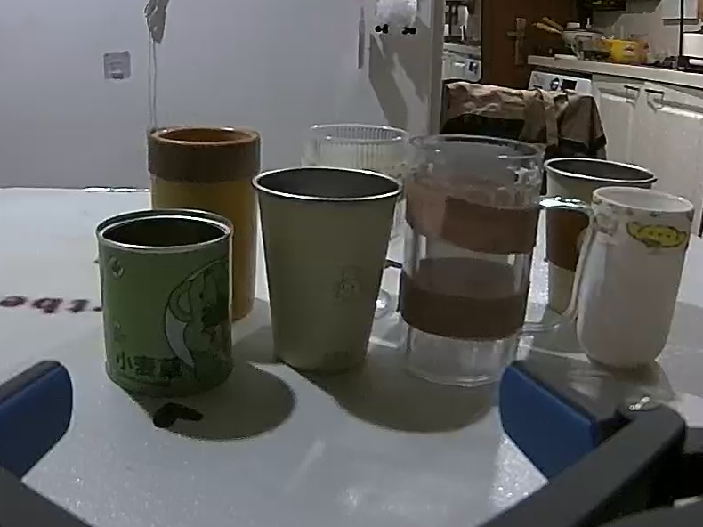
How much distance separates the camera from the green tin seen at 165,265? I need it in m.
0.309 m
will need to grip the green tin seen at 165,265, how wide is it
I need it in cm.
6.6 cm
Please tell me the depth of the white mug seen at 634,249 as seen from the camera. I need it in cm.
32.5 cm
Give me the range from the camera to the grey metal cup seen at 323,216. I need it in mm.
324 mm
